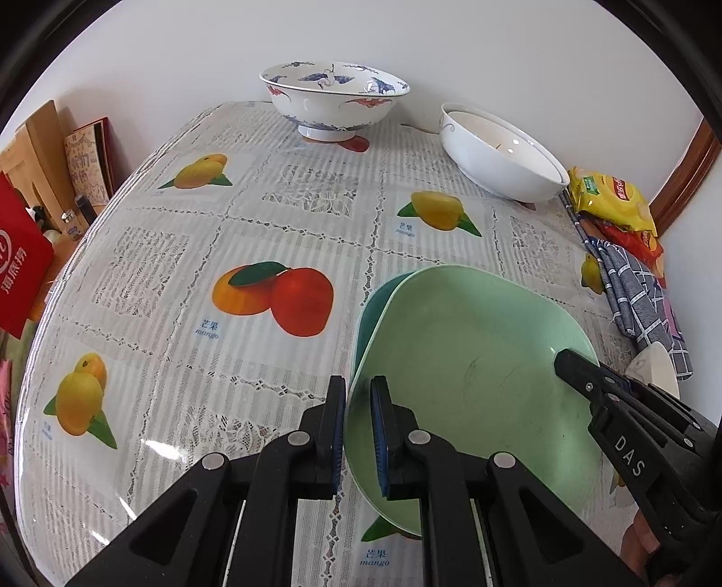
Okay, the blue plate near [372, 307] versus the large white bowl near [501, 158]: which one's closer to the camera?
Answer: the blue plate
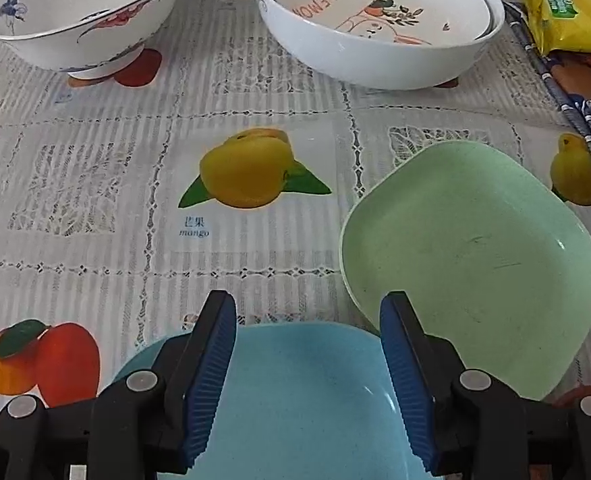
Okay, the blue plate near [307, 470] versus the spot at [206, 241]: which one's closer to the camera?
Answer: the blue plate near [307, 470]
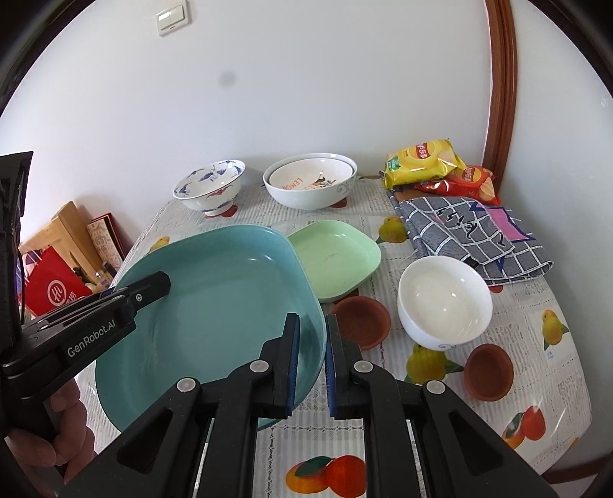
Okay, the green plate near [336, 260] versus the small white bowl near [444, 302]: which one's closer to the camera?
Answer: the small white bowl
